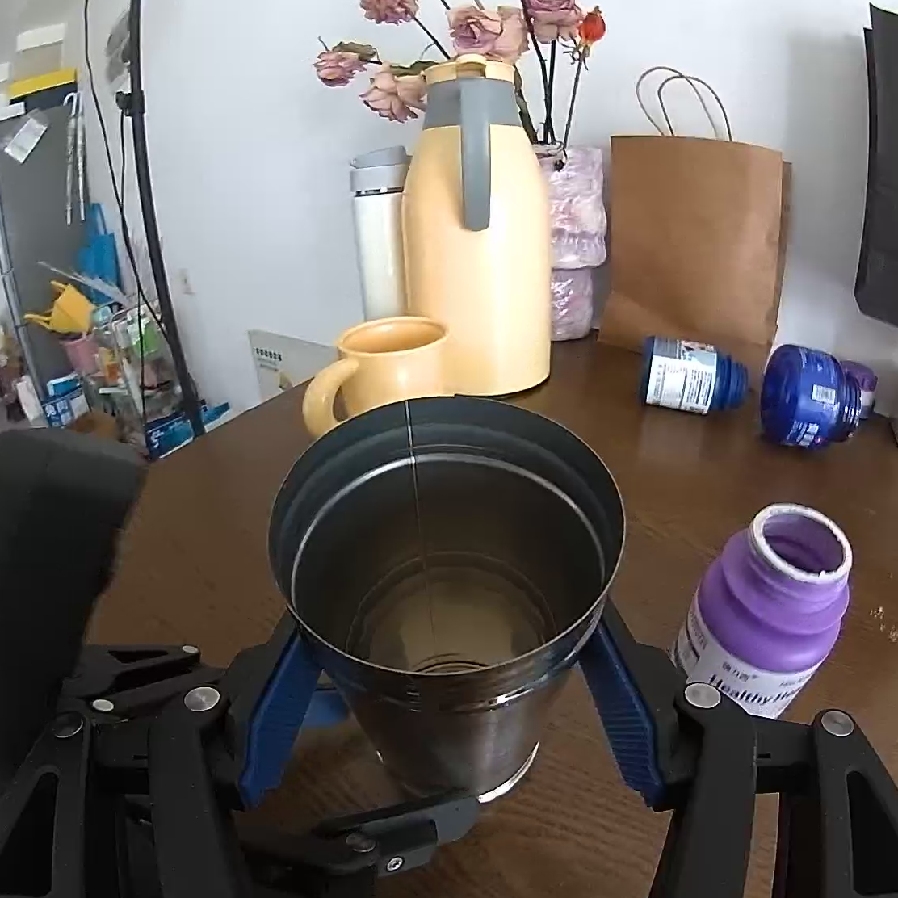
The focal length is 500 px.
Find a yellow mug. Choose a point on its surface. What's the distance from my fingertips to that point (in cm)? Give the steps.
Where the fingertips would meet: at (458, 606), depth: about 12.9 cm
Yellow mug: at (379, 369), depth: about 36.8 cm
Ahead = object depth - fingertip depth = 36.8 - 12.9 = 23.9 cm
Right of the fingertips: about -5.8 cm
Down from the fingertips: about -11.2 cm
Total distance = sqrt(ahead^2 + right^2 + down^2) = sqrt(23.9^2 + (-5.8)^2 + (-11.2)^2) = 27.0 cm
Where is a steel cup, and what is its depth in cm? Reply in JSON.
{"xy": [448, 607], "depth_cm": 15.8}
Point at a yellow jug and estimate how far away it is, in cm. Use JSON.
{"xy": [480, 244], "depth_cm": 37.5}
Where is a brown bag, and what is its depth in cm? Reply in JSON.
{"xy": [694, 244], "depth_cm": 44.4}
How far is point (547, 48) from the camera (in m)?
0.342
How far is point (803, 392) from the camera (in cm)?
31.9
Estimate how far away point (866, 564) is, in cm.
24.7
